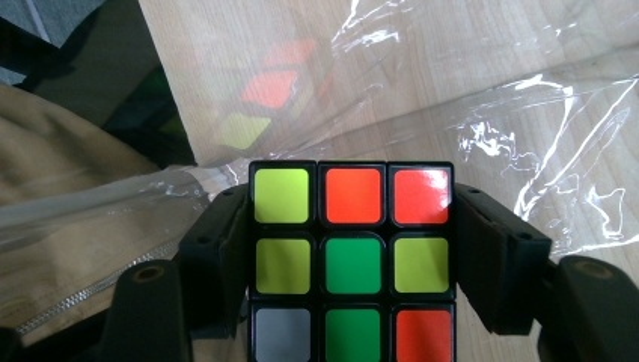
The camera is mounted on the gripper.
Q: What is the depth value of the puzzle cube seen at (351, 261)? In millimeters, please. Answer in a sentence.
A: The puzzle cube seen at (351, 261) appears at a camera distance of 87mm.
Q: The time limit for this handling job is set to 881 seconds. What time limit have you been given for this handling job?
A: The time limit for this job is 881 seconds.
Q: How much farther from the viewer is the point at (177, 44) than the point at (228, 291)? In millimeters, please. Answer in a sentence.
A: How much farther the point at (177, 44) is than the point at (228, 291) from the camera: 122mm.
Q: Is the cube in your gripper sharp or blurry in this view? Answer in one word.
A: Sharp
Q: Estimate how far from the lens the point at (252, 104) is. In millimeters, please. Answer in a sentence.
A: The point at (252, 104) appears at a camera distance of 194mm.
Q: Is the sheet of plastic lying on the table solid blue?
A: No, the plastic sheet is clear and see-through, not solid blue.
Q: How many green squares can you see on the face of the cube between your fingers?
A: I can see two green squares on that face.
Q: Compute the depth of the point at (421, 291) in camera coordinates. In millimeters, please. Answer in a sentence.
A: The camera sees the point at (421, 291) at a depth of 87mm.
